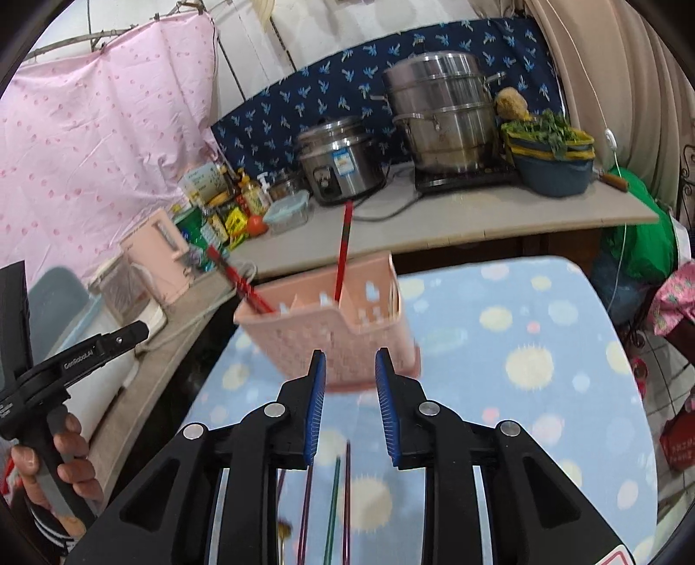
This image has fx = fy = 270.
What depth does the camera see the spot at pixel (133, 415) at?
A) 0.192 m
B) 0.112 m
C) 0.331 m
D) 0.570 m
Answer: C
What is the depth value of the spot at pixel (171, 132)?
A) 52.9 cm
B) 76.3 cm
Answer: B
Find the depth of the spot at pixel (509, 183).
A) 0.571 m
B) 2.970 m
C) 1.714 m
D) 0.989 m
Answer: A
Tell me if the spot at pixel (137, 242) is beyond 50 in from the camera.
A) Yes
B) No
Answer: B
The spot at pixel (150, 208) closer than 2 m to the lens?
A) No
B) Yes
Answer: B
